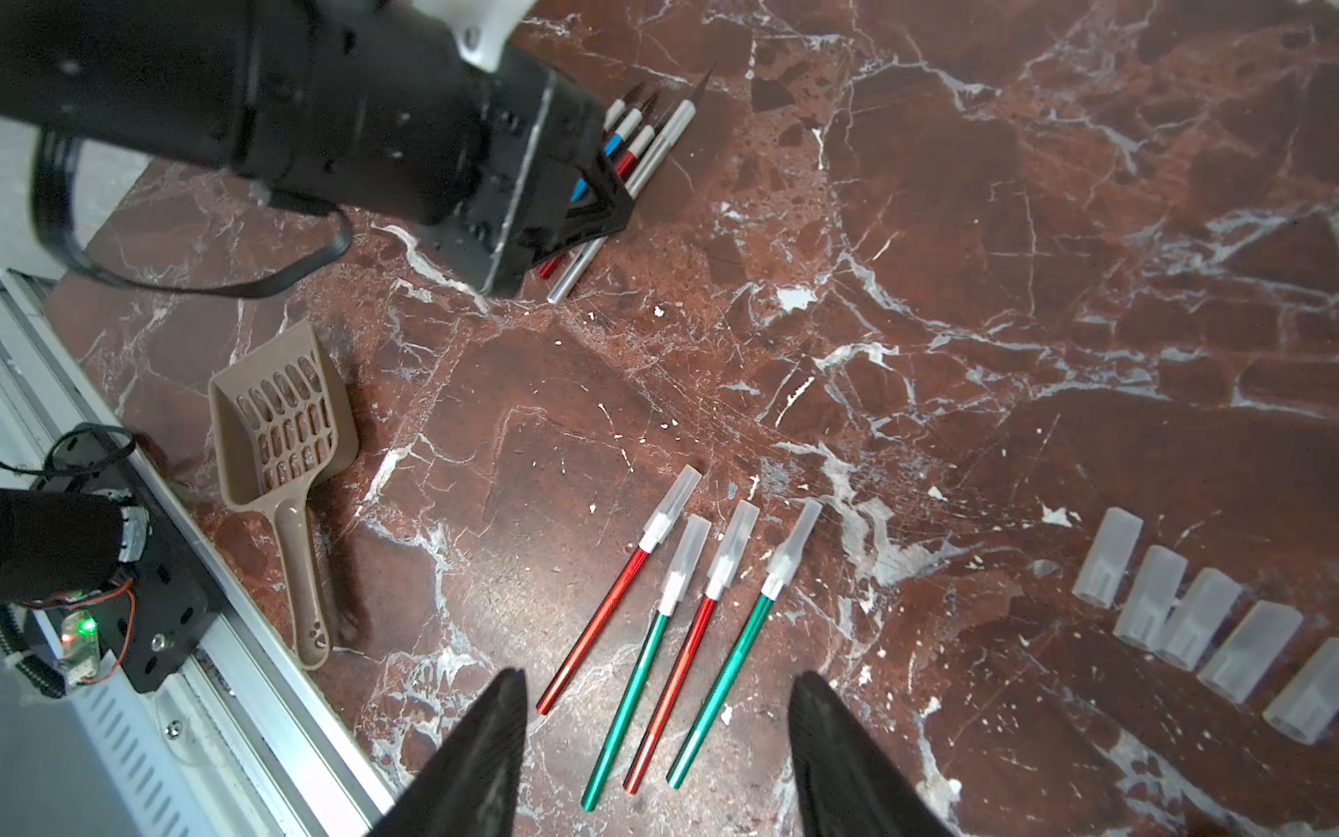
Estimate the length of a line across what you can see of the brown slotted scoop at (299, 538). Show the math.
True size ≈ 19.9 cm
Endpoints: (270, 339), (319, 666)
Size in pixels = √((319 - 270)² + (666 - 339)²) = 331 px
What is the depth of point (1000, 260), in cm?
24.5
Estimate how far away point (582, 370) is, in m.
0.28
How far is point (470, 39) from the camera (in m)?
0.14
